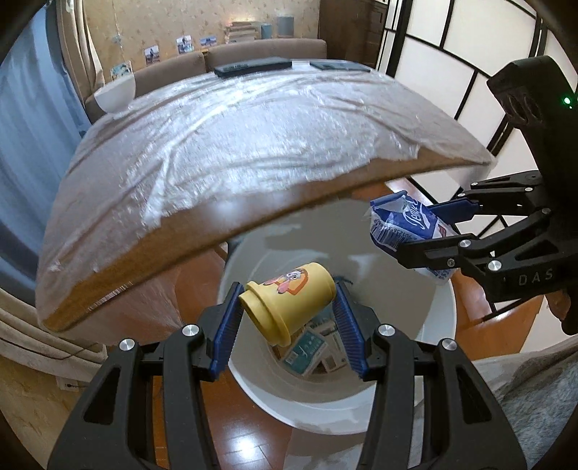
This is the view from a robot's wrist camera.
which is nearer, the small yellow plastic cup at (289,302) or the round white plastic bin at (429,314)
small yellow plastic cup
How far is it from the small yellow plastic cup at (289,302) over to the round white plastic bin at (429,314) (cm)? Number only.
25
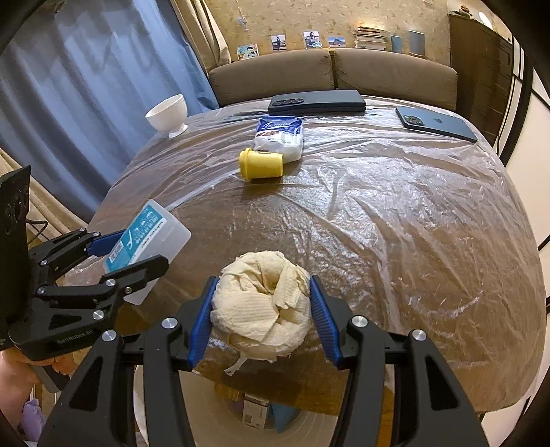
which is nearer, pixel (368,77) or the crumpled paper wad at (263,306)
crumpled paper wad at (263,306)
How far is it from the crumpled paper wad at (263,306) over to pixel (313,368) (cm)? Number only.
7
